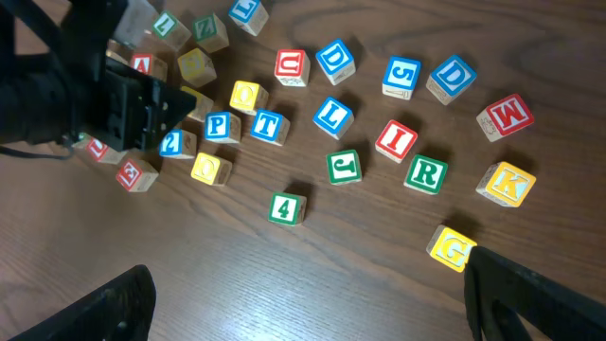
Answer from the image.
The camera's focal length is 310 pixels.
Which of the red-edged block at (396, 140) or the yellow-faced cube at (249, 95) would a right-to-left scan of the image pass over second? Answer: the yellow-faced cube
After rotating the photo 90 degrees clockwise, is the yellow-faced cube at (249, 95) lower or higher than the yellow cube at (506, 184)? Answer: higher
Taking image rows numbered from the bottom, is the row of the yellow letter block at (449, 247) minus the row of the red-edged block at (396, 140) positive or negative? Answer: negative
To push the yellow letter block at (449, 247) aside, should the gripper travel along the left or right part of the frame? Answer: right
